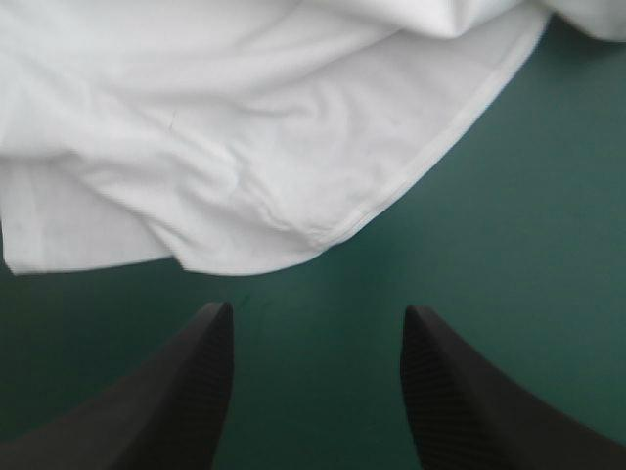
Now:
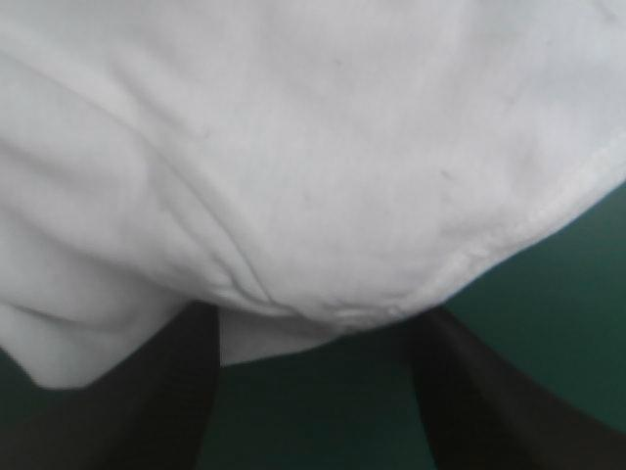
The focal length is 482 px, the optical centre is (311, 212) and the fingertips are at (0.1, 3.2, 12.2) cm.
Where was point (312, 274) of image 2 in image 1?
[298, 210]
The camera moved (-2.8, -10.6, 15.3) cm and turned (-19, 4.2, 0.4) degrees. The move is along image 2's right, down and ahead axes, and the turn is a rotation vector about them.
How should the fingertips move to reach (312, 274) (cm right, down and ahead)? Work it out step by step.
Match in image 1: (298, 210)
Lens distortion: small
With the camera's turn undone = (298, 210) rotated by (19, -4.2, -0.4) degrees = (260, 44)
Disparity in y = 44 - 274 = -230 px
Pixels from centre = 44 - 212 = -168 px
Depth = (focal length * move down - pixels from centre * move ahead) / disparity = (482 * (-10.6) - (-168) * 15.3) / (-230) = (-5109.2 - (-2570.4)) / (-230) = -2538.8 / (-230) = 11.0 cm
Right of the camera = (x - centre x) * depth / focal length = (312 - 311) * 11.0 / 482 = 0.0 cm
Down from the camera = (y - centre y) * depth / focal length = (274 - 212) * 11.0 / 482 = 1.4 cm
Offset = (right, down, depth) - fingertips = (0.0, 1.4, 11.0) - (0.1, 3.2, 12.2) = (-0.1, -1.8, -1.2) cm
Between the fingers? no
